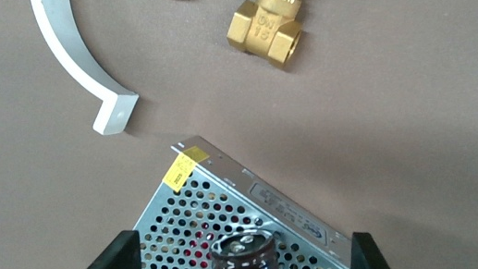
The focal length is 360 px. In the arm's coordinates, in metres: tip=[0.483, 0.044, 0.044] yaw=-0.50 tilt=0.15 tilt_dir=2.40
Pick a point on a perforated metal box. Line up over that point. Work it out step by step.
Perforated metal box: pixel (187, 237)
Going straight down, the gripper lands at: (245, 251)
Error right in the image ≈ -0.033 m
Error up in the image ≈ 0.000 m
Image right, in the arm's axes = (cos(yaw), sin(yaw)) = (cos(-0.50), sin(-0.50)) = (0.878, -0.479)
Image up, in the arm's axes = (-sin(yaw), cos(yaw)) = (0.479, 0.878)
Move = error right * image right + error up * image up = -0.033 * (0.878, -0.479) + 0.000 * (0.479, 0.878) = (-0.029, 0.016) m
Target = tip + move = (0.483, 0.044) + (-0.029, 0.016) = (0.454, 0.060) m
Length of the move = sqrt((-0.029)^2 + 0.016^2) = 0.033 m
Lined up already (within 0.02 m)? 0.033 >= 0.02, so no
